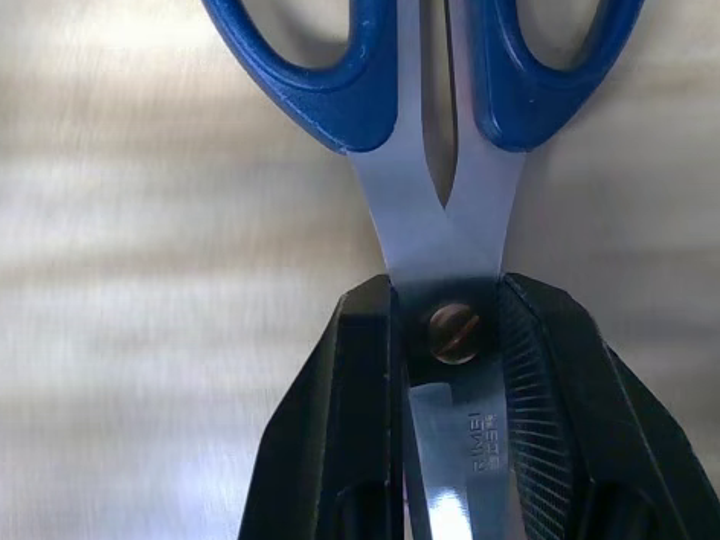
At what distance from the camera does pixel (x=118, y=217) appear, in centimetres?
10.7 centimetres.
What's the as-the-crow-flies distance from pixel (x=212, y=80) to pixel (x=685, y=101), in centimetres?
8.4 centimetres.
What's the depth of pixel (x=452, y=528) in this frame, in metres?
0.098 metres.
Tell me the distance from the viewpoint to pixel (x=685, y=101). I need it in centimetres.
10.5 centimetres.
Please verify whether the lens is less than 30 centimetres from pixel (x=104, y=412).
Yes.
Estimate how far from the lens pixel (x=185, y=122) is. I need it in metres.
0.103 metres.
